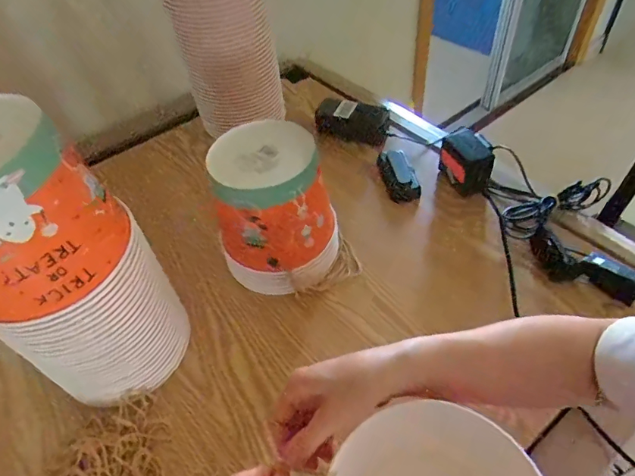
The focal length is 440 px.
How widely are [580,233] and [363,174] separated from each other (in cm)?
32.6

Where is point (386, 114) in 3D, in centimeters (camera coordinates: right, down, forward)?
(12.3, -21.8, 78.0)

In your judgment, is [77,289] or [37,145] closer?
[37,145]

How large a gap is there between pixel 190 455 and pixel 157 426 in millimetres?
51

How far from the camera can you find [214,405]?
512mm

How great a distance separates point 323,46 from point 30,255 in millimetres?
1143

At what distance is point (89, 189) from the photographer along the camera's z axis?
38.2cm

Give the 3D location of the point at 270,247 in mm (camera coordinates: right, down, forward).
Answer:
(-57, 12, 541)

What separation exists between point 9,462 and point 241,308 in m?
0.308

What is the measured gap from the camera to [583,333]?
399 millimetres

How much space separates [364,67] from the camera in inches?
56.02

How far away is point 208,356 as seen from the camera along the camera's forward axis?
54.1 centimetres

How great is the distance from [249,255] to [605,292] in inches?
18.11

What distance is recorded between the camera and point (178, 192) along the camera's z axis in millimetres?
888

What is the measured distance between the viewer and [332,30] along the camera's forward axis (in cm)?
120.9

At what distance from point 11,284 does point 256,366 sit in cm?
27.7

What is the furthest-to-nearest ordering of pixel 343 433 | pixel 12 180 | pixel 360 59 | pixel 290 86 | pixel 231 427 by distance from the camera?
pixel 360 59 > pixel 290 86 > pixel 231 427 > pixel 343 433 > pixel 12 180

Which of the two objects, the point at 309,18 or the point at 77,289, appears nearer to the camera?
the point at 77,289

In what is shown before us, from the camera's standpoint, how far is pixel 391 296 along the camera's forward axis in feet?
2.024

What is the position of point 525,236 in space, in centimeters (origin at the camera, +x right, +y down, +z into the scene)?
(28.8, -0.2, 60.9)

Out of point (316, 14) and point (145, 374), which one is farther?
point (316, 14)

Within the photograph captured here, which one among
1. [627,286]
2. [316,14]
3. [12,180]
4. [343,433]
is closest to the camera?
[12,180]

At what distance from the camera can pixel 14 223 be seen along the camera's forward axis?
1.069 feet
